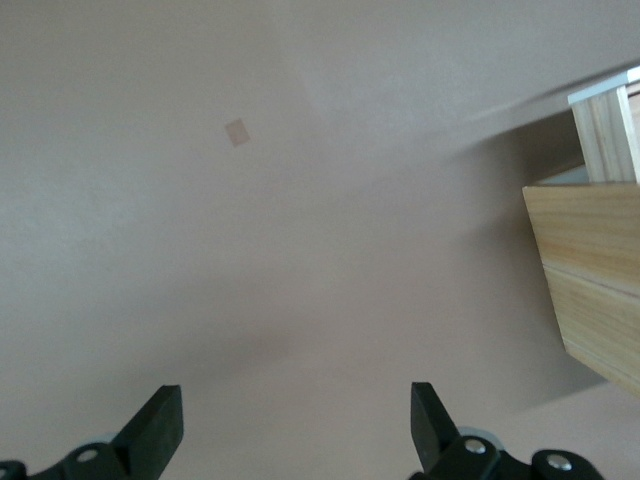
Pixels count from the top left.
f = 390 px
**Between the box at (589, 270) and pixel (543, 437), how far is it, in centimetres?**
roughly 29.5 centimetres

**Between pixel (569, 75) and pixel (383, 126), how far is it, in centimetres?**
roughly 25.4 centimetres

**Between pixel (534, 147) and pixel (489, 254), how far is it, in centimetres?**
roughly 15.5 centimetres

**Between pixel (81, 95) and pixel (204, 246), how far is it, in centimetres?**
roughly 24.2 centimetres

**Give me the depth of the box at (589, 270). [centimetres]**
roughly 44.7 centimetres

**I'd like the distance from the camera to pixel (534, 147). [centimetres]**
roughly 51.6 centimetres

